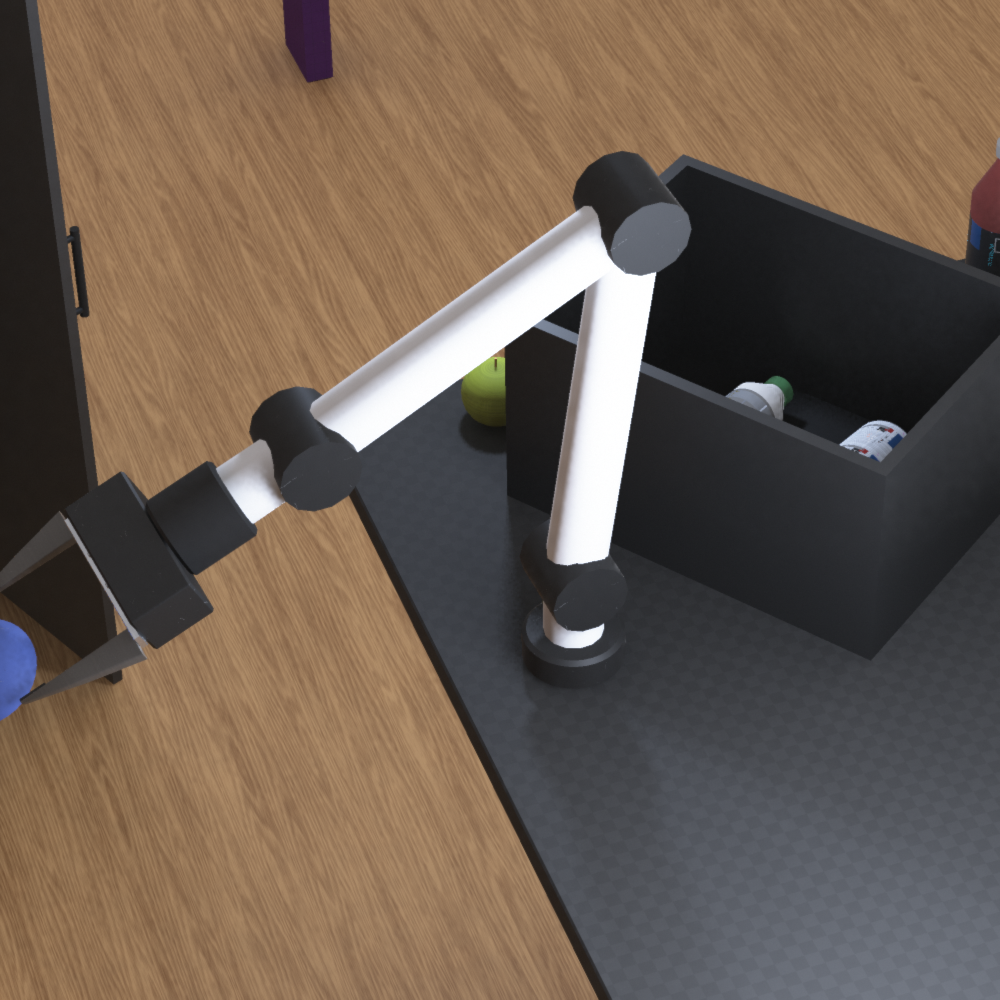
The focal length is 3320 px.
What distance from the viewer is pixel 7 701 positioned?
2702mm

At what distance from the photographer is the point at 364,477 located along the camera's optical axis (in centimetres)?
318.2

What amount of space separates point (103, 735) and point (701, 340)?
1074 mm

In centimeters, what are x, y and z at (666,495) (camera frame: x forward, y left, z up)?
(302.2, -15.2, 0.4)

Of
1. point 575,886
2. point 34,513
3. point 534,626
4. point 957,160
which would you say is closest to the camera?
point 575,886

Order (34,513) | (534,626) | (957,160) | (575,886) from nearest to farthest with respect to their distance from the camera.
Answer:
(575,886)
(534,626)
(34,513)
(957,160)

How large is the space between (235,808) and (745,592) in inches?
42.18

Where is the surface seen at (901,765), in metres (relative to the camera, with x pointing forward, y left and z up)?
(2.885, -0.349, -0.231)

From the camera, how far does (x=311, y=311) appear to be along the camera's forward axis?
15.177 feet

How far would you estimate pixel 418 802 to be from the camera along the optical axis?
3.920 m

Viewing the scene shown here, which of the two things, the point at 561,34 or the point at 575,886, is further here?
the point at 561,34

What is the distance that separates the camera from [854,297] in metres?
3.149

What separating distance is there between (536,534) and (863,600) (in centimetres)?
29.7

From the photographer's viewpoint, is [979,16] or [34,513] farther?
[979,16]

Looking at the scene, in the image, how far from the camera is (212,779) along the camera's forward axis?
3.953m

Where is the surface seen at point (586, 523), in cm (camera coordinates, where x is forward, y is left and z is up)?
(285.8, -7.5, -2.0)

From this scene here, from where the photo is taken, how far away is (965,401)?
293.2 cm

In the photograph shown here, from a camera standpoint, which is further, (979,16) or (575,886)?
(979,16)

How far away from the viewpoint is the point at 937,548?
301.8cm

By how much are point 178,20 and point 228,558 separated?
125.7 cm

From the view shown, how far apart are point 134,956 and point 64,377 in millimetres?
661

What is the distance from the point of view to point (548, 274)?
8.767 ft

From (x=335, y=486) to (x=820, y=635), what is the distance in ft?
1.756
